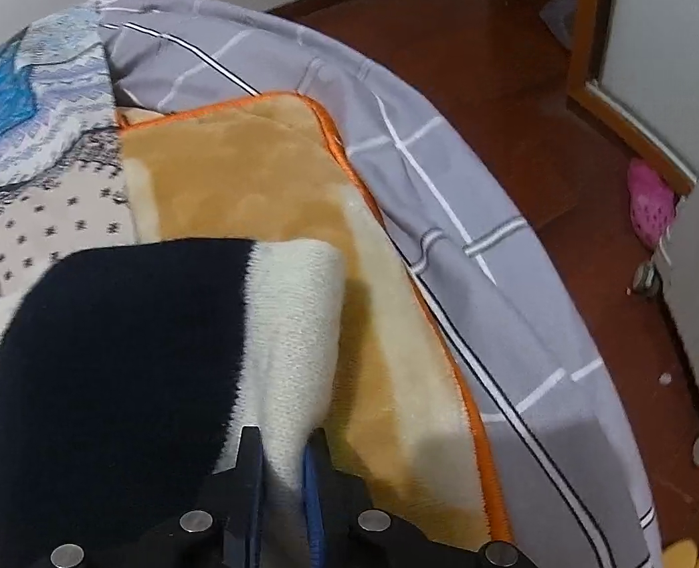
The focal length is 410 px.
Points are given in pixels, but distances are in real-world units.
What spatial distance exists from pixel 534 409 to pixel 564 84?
1.188m

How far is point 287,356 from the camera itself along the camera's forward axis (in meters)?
0.110

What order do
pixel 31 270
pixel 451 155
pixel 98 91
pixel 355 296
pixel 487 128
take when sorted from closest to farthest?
pixel 355 296 → pixel 31 270 → pixel 451 155 → pixel 98 91 → pixel 487 128

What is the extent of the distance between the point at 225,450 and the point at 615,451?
14.6 centimetres

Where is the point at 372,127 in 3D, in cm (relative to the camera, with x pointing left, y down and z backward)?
(-1.7, -9.7, -24.3)

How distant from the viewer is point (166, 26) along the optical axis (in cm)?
33.0

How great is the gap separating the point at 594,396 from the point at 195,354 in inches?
6.35

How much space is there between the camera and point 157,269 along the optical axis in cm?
12.5

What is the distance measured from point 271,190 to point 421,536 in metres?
0.158

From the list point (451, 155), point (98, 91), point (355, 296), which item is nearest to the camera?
point (355, 296)

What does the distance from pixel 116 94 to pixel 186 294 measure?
315mm

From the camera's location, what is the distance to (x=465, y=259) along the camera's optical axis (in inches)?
7.18

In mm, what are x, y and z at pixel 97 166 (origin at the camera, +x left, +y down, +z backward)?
(145, -76, -207)

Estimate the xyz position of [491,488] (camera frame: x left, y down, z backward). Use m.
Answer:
(-0.048, 0.062, -0.114)

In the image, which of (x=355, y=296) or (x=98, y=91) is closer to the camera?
(x=355, y=296)

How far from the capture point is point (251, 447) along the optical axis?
0.096 m

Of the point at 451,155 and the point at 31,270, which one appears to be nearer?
the point at 31,270

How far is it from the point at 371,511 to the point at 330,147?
20.7 centimetres

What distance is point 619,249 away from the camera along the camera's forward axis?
70.7cm

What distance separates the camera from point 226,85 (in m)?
0.275

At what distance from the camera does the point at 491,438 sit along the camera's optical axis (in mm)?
140

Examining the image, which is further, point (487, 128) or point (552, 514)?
point (487, 128)

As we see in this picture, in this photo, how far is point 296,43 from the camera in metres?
0.287
